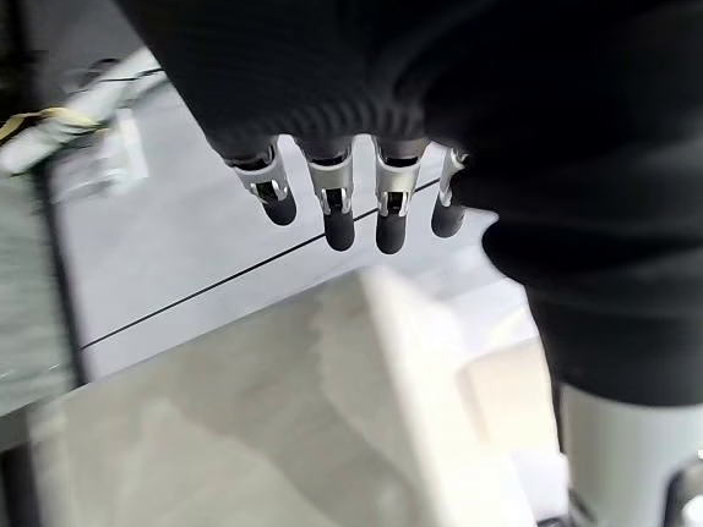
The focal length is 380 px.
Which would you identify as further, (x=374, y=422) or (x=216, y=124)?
(x=374, y=422)

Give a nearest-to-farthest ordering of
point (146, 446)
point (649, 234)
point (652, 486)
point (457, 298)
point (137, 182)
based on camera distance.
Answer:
1. point (649, 234)
2. point (652, 486)
3. point (146, 446)
4. point (457, 298)
5. point (137, 182)

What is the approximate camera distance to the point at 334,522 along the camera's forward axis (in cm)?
16.1

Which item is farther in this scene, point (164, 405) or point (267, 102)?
point (164, 405)

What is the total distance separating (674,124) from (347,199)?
124 millimetres

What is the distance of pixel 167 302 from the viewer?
0.74 m

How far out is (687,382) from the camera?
62mm

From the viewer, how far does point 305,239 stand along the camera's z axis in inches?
26.71

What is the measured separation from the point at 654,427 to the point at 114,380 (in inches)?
9.59

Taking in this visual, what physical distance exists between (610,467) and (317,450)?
0.12m

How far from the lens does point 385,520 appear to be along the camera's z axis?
156mm

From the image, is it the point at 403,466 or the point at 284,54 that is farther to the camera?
the point at 403,466

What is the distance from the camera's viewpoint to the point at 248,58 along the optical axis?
68 mm

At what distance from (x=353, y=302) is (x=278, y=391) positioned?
5.6 cm

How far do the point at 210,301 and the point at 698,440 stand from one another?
0.73 meters

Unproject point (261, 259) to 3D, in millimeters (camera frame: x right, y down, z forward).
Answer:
(-161, -5, 698)

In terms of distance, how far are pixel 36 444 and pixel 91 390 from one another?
1.81 inches

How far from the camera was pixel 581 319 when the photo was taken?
0.07 metres

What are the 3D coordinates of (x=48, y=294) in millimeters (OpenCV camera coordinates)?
(-604, 63, 796)

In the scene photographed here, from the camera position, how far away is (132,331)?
0.76 meters

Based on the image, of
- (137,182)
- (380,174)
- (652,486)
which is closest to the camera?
(652,486)

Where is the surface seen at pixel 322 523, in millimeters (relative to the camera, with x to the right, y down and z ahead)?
(-13, 115, 163)

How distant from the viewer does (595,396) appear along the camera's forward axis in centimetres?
7.4
